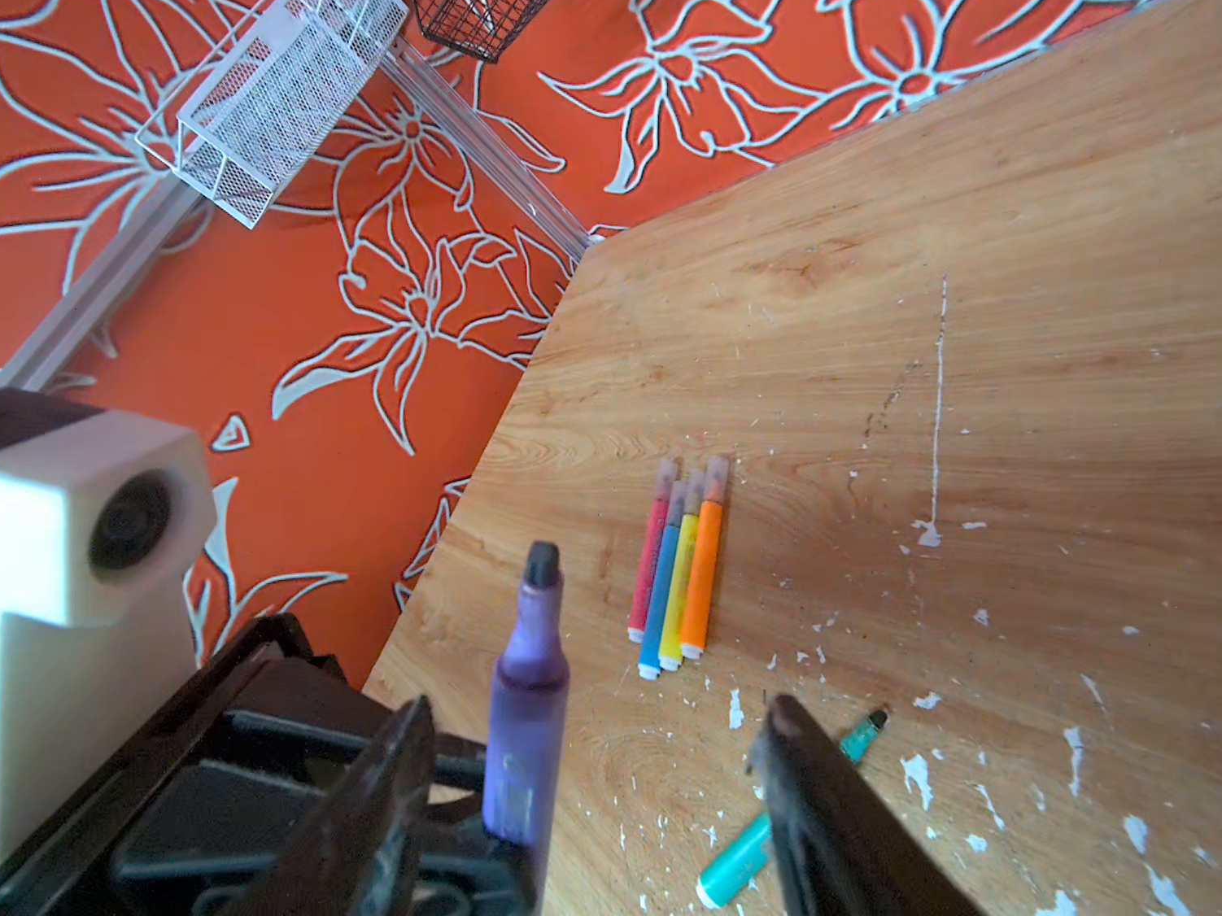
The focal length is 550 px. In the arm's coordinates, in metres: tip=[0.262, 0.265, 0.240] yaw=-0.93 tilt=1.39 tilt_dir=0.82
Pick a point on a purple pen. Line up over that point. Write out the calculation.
Purple pen: at (525, 702)
Going straight down, the gripper lands at: (1020, 905)
Gap right in the picture ≈ -0.011 m
Gap up in the picture ≈ 0.005 m
Picture right, in the arm's axes = (cos(yaw), sin(yaw)) = (cos(-0.93), sin(-0.93)) = (0.598, -0.802)
Picture up, in the arm's axes = (-sin(yaw), cos(yaw)) = (0.802, 0.598)
Move = gap right × picture right + gap up × picture up = -0.011 × (0.598, -0.802) + 0.005 × (0.802, 0.598) = (-0.003, 0.012) m
New position = tip + move = (0.262, 0.265) + (-0.003, 0.012) = (0.259, 0.277) m
Distance to move = √((-0.003)² + 0.012²) = 0.012 m
Lined up to begin with (within 0.02 m)? 0.012 < 0.02, so yes
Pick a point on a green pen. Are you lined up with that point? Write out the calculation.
Green pen: at (737, 857)
Going straight down, the gripper lands at: (1020, 905)
Gap right in the picture ≈ -0.108 m
Gap up in the picture ≈ 0.027 m
Picture right, in the arm's axes = (cos(yaw), sin(yaw)) = (cos(-0.93), sin(-0.93)) = (0.598, -0.802)
Picture up, in the arm's axes = (-sin(yaw), cos(yaw)) = (0.802, 0.598)
Move = gap right × picture right + gap up × picture up = -0.108 × (0.598, -0.802) + 0.027 × (0.802, 0.598) = (-0.043, 0.103) m
New position = tip + move = (0.262, 0.265) + (-0.043, 0.103) = (0.219, 0.368) m
Distance to move = √((-0.043)² + 0.103²) = 0.112 m
Lined up (within 0.02 m)? 0.112 ≥ 0.02, so no
